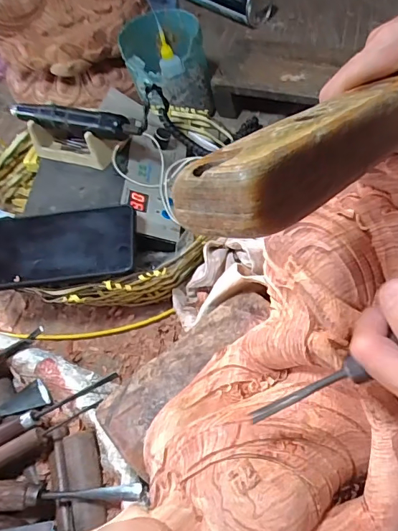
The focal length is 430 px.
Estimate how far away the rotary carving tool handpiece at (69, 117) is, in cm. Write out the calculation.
Opposite edges: (9, 111), (129, 123)
True size: about 13.3 cm
Apparent size = sqrt((129 - 9)^2 + (123 - 111)^2) = 121 px
Distance from the camera = focal length * true size / apparent size = 430 * 13.3 / 121 = 47.3 cm
